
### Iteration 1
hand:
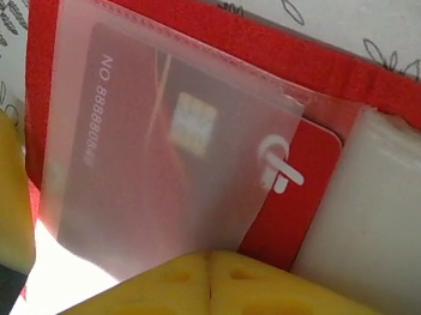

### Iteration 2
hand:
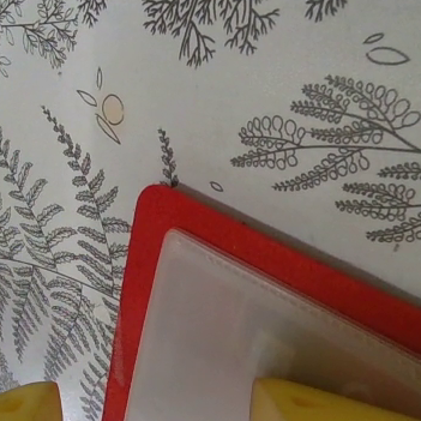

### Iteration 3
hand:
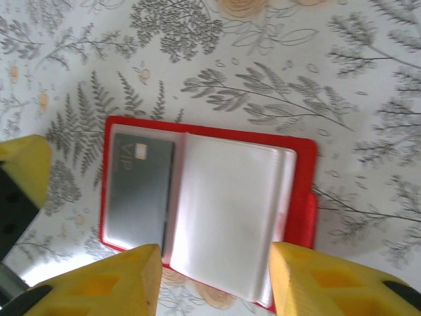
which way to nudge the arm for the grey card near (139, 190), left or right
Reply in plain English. Measured against the claw, the grey card near (139, 190) lies left.
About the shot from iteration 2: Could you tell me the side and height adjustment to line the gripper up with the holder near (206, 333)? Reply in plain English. The gripper is lined up with the holder near (206, 333) once it moves 0.011 m right and 0.005 m up.
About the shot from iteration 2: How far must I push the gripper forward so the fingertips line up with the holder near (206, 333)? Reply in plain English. Projected onto the approach axis, the distance from the fingertips to the holder near (206, 333) comes to 0.015 m.
